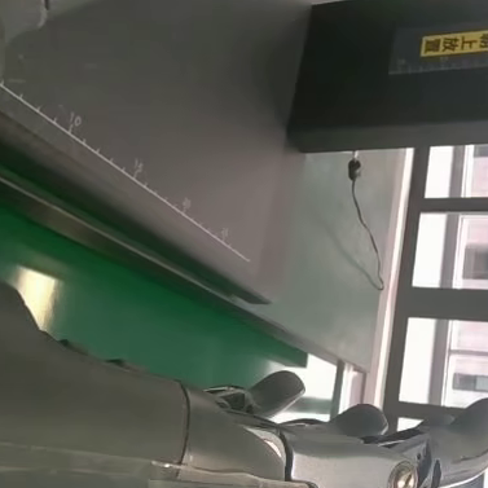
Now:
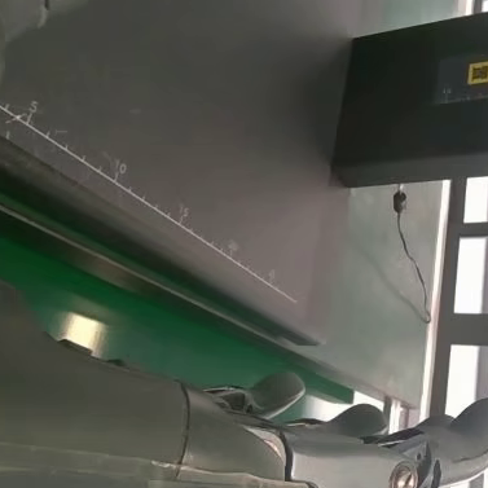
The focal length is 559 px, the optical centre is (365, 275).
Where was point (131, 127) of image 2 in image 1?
[86, 81]
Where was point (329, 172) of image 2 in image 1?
[285, 137]
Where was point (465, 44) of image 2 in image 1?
[419, 17]
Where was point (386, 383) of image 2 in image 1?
[338, 346]
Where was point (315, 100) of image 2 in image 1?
[272, 65]
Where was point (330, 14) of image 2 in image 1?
out of view
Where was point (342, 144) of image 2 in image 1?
[299, 110]
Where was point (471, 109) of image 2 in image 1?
[424, 81]
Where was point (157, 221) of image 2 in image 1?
[111, 175]
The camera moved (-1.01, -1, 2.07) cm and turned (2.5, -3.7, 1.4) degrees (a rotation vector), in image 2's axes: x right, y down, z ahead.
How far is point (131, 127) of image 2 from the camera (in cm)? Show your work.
Match in image 1: (86, 81)
Lens distortion: small
With the camera's turn undone = (86, 81) rotated by (-2.5, 3.7, -1.4) degrees = (129, 119)
Disparity in y = 119 - 127 = -8 px, too small to triangulate
Estimated depth ≈ 28.6 cm
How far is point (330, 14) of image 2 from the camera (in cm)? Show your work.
Match in image 1: out of view, so can't triangulate
Estimated depth ≈ 48.9 cm
